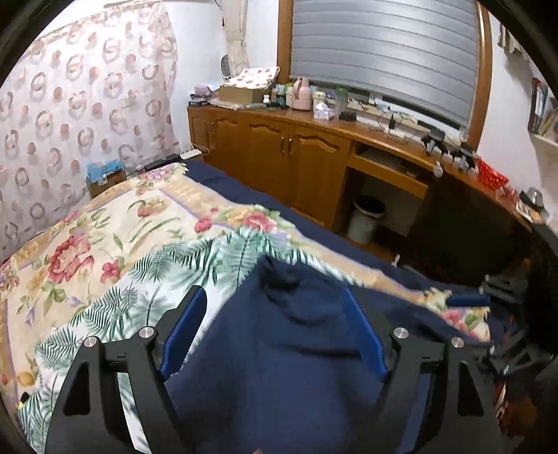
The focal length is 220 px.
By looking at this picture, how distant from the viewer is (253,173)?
150.2 centimetres

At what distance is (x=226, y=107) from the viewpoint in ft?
4.325

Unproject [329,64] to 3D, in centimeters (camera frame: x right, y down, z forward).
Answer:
(39.1, -120.5, 110.9)

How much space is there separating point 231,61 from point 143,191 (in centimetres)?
131.9

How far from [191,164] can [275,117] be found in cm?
56.6

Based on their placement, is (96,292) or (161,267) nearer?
(161,267)

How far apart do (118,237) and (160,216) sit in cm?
19.1

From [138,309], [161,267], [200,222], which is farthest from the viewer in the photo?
[200,222]

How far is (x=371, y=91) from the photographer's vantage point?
1.083m

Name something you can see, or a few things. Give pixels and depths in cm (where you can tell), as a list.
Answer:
- wooden cabinet (279, 153): 126.9 cm
- waste bin (366, 219): 130.1 cm
- navy blue garment (279, 367)
- palm-leaf print cloth (114, 314)

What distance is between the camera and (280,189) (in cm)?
142.8

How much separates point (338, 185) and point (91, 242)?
48.50 inches

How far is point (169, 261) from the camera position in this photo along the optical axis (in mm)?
264

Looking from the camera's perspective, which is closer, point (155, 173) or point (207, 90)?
point (155, 173)

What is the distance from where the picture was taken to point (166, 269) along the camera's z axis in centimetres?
25.3

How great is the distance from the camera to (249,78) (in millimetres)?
1308

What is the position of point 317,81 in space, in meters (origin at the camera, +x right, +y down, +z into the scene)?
(0.318, -1.127, 1.248)

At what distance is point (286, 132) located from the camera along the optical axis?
3.780ft
